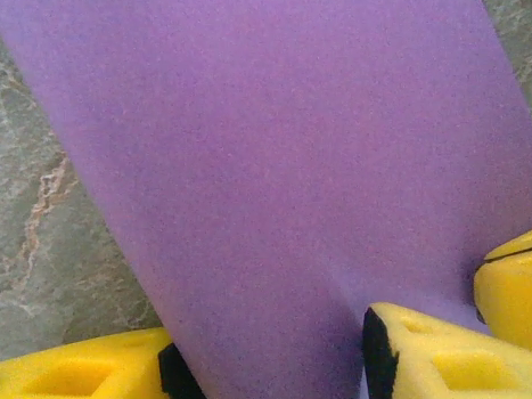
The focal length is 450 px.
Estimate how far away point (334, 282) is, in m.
0.091
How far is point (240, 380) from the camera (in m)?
0.084
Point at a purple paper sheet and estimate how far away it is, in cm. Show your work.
Pixel: (283, 100)
Opposite edges: (115, 237), (492, 27)
Size in the image = √((492 - 115)² + (237 - 27)²) = 432 px
Physical size ≈ 8.8 cm
Depth = focal length · physical size / size in the image = 450 · 8.8 / 432 = 9.2 cm
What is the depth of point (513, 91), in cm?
9.7
